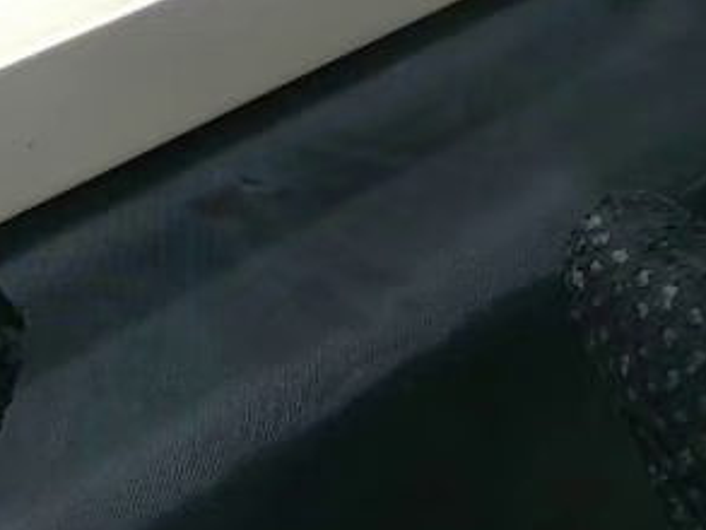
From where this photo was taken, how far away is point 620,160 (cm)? ~19.9 cm.
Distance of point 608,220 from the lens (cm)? ~9.9 cm.
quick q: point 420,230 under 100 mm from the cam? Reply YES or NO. NO.
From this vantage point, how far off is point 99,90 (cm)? ~18.4 cm.
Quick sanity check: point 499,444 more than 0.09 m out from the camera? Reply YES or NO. YES.
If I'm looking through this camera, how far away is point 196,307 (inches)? ~6.9 in.
